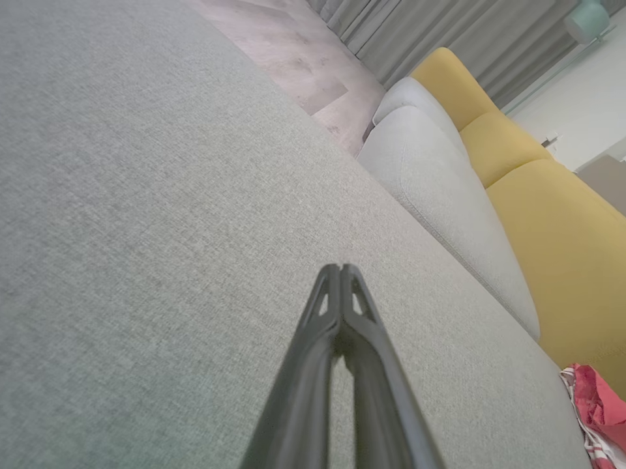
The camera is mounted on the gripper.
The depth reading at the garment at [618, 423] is 341 mm.
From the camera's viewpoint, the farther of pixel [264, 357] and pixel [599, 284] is pixel [599, 284].
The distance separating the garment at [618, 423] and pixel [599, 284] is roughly 540 mm.
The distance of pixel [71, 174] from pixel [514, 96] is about 3897 mm.
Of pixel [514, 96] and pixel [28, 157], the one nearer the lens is pixel [28, 157].
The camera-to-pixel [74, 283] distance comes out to 130 mm.
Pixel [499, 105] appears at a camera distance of 3166 mm.
